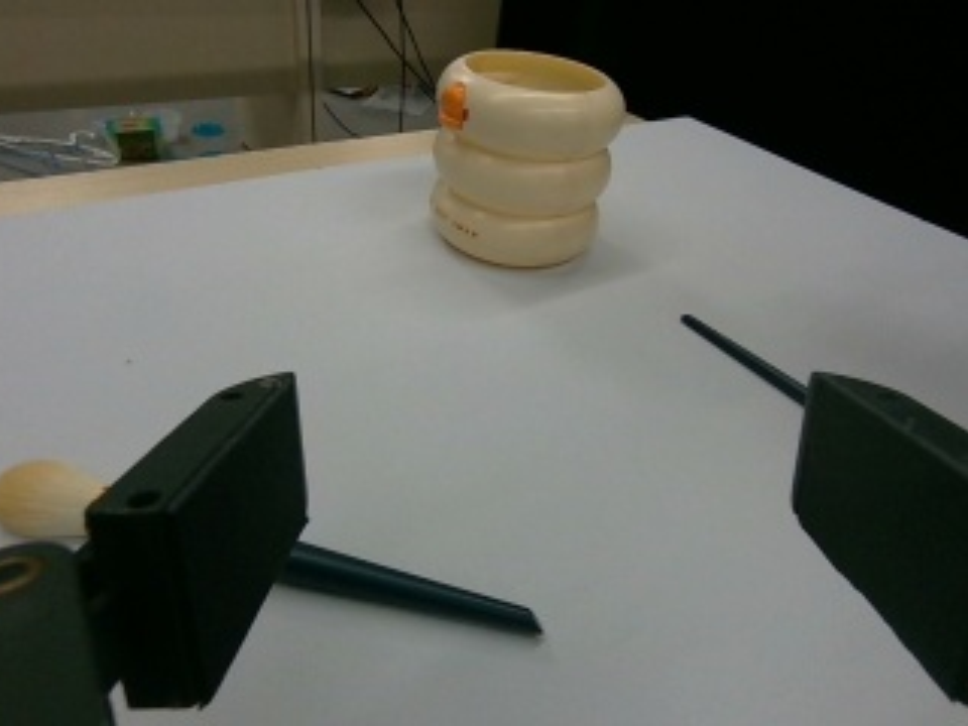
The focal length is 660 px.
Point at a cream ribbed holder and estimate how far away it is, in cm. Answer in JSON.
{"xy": [527, 104], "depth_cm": 31.9}
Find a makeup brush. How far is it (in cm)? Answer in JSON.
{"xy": [43, 491], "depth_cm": 20.7}
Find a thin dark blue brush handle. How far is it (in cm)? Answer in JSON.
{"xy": [733, 349], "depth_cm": 33.8}
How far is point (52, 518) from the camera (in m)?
0.205
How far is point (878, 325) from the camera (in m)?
0.377
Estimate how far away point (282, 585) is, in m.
0.206
